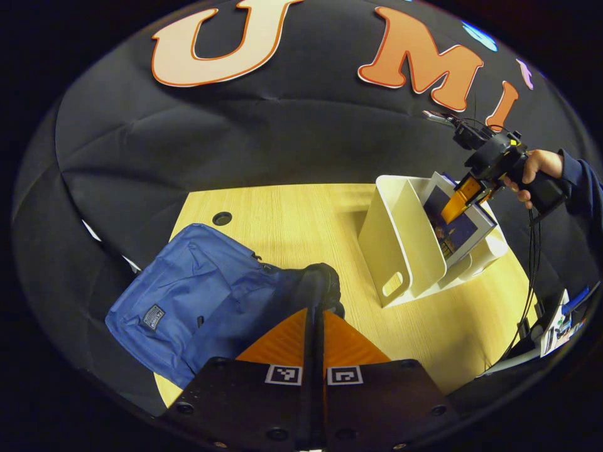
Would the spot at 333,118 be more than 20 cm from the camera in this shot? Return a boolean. True
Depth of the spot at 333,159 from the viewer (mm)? Around 552 mm
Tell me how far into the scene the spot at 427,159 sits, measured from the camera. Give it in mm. Around 555 mm
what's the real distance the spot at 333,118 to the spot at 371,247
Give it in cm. Around 36.1 cm
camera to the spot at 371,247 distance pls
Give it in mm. Around 430 mm
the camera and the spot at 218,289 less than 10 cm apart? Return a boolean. False
